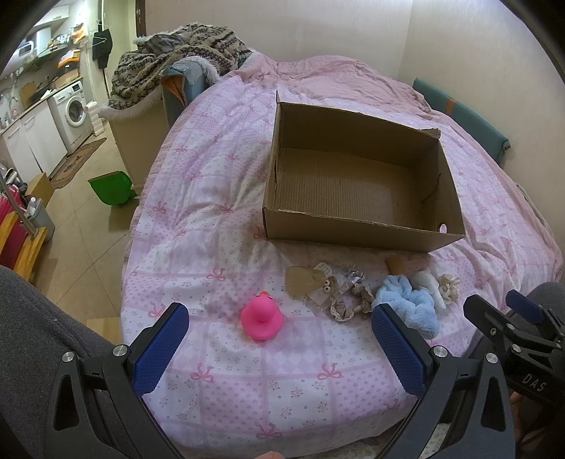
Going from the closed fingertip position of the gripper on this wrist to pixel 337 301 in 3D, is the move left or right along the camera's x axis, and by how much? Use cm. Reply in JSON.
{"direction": "right", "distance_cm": 6.8}

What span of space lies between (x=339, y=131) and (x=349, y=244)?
7.24 inches

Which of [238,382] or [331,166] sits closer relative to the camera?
[238,382]

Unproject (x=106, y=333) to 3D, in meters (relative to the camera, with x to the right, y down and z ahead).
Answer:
(-0.539, 0.288, 0.469)

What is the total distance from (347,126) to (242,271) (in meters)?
0.27

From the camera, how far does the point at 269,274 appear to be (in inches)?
10.56

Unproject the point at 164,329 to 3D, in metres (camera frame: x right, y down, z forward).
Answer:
(-0.051, 0.039, 0.080)

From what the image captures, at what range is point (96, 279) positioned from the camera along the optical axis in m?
0.74

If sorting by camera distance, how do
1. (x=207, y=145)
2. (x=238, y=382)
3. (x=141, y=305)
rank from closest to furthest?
(x=238, y=382) → (x=141, y=305) → (x=207, y=145)

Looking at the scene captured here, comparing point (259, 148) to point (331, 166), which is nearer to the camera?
point (331, 166)

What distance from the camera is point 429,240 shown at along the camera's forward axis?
24.5cm

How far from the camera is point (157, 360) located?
2.78 inches

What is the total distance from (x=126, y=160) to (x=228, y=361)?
0.98 metres

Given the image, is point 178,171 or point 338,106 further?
point 338,106

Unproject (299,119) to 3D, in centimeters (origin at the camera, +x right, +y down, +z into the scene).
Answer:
(3.0, -18.8, 30.1)

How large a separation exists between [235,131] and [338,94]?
0.76 m

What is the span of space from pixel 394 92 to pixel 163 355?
156.1 centimetres

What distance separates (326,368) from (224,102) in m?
0.62

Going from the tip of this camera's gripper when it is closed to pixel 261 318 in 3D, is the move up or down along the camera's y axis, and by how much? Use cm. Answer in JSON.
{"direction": "down", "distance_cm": 4.4}

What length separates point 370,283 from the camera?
0.27m

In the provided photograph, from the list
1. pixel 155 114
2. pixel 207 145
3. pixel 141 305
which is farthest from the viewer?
pixel 155 114

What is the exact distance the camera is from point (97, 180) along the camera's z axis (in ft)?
2.56

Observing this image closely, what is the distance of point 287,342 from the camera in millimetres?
217

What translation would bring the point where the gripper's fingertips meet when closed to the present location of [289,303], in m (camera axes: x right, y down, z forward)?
(0.011, 0.040, 0.119)

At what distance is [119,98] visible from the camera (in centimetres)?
52.9

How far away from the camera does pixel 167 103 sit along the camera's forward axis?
1.476 ft

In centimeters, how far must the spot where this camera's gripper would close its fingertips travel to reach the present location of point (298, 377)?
11.7
